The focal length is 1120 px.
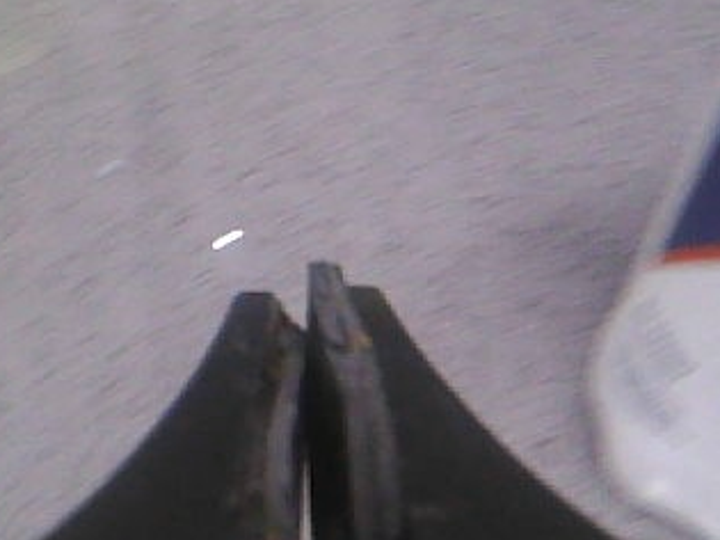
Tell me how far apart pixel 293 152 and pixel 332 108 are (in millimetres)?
28

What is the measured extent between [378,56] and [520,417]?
16.4 cm

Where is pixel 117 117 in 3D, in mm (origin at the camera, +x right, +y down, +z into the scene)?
(-92, -57, 416)

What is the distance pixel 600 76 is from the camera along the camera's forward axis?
449mm

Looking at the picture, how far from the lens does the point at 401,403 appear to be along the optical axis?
0.09 metres

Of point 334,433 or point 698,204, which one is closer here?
point 334,433

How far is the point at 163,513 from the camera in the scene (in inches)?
2.96

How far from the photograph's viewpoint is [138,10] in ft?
1.49

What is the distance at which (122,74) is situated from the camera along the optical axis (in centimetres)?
43.0

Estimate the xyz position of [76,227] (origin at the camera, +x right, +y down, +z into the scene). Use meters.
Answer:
(-0.098, -0.014, 0.385)

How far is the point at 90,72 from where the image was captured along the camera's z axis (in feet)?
1.41

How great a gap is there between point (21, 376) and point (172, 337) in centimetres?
4.8

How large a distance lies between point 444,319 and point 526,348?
0.03 meters

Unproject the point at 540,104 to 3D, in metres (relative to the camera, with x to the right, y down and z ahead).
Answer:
(0.071, -0.065, 0.438)

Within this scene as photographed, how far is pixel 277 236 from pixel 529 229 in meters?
0.09

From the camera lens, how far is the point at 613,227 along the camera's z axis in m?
0.40

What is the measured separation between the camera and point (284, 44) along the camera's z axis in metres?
0.45

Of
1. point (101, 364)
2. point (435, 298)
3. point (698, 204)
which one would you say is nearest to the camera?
point (698, 204)

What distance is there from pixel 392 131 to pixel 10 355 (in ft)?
0.53

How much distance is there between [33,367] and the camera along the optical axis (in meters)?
0.35

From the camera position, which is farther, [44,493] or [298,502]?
[44,493]

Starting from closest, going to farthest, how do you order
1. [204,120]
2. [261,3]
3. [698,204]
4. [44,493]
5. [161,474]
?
[161,474], [698,204], [44,493], [204,120], [261,3]
